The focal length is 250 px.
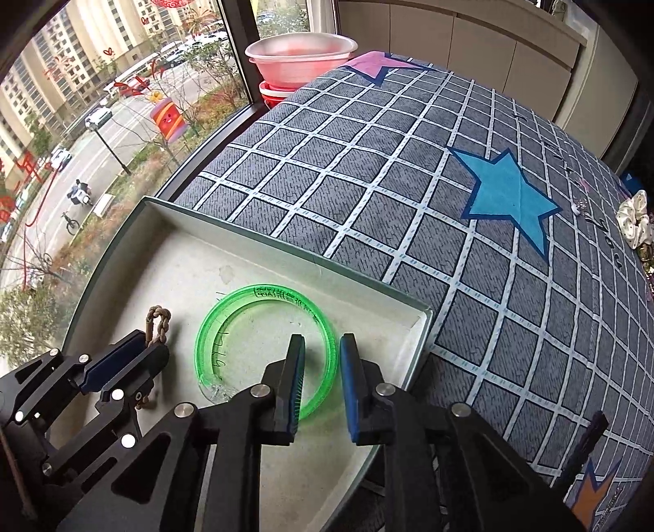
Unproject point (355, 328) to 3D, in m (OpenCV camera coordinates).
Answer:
(0.019, 0.026, 0.133)

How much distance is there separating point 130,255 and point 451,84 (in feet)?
1.49

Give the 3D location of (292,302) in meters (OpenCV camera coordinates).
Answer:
(-0.016, 0.013, 0.140)

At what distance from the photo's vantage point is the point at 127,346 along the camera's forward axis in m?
0.11

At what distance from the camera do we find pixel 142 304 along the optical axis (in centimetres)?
15.1

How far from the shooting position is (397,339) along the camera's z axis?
12.9cm

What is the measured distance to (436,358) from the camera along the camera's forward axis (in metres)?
0.12

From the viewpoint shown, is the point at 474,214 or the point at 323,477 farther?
the point at 474,214

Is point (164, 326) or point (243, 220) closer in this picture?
point (164, 326)

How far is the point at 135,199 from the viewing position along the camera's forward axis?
66.9 centimetres

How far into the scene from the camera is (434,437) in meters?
0.06

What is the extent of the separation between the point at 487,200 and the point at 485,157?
2.49 inches

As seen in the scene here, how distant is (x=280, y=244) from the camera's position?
0.404 feet

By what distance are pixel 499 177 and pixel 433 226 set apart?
0.10 metres

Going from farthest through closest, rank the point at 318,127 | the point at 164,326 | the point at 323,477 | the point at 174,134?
the point at 174,134, the point at 318,127, the point at 164,326, the point at 323,477

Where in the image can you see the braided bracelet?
[158, 323]

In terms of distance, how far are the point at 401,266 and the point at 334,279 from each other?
4.9 centimetres

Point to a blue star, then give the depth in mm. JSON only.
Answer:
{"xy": [507, 192], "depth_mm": 164}

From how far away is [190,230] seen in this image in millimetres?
163
